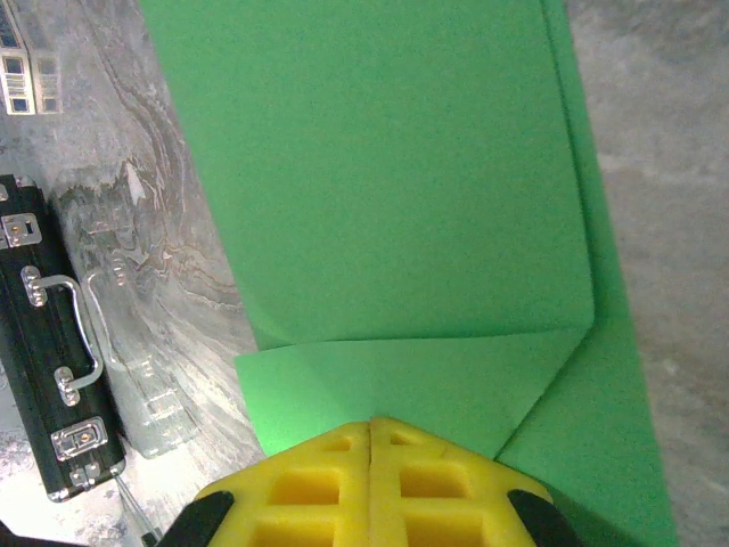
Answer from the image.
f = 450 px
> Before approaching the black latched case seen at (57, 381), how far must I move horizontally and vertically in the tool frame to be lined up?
27.8cm left, 18.4cm down
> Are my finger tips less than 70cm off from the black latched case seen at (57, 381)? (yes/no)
yes
